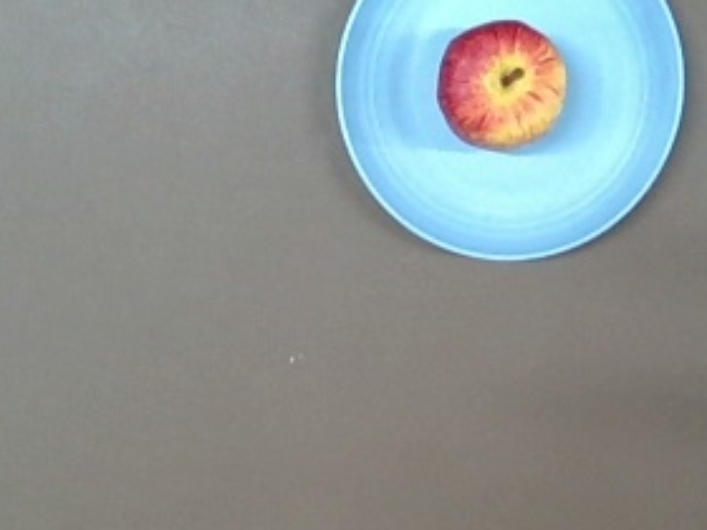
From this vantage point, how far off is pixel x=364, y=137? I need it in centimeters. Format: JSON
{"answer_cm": 58.2}
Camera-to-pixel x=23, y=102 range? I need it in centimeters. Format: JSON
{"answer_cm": 62.0}
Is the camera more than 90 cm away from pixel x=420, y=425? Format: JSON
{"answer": false}
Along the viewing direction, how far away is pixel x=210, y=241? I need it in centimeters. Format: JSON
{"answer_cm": 62.1}
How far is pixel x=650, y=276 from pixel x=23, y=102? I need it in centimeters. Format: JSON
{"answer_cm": 39.6}
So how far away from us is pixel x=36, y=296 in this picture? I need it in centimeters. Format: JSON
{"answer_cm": 64.0}
